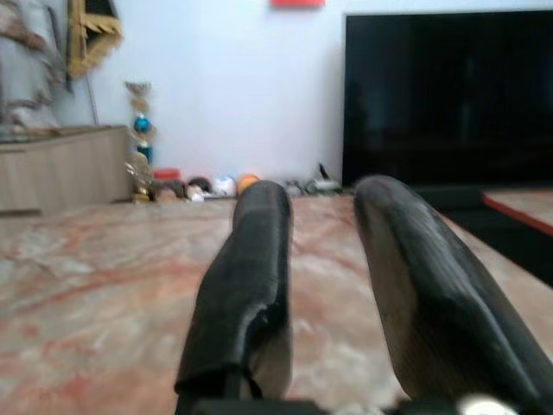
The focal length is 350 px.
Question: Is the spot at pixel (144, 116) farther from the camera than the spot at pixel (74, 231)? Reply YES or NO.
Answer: YES

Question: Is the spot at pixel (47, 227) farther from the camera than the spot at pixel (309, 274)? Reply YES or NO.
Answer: YES

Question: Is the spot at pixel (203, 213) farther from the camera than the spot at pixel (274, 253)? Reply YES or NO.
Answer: YES

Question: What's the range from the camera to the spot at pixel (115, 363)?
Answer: About 33 centimetres

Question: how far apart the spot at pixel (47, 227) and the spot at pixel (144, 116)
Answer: About 73 centimetres

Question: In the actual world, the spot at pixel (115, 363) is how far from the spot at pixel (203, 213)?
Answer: About 50 centimetres

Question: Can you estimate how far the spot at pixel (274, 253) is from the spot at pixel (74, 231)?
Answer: About 76 centimetres

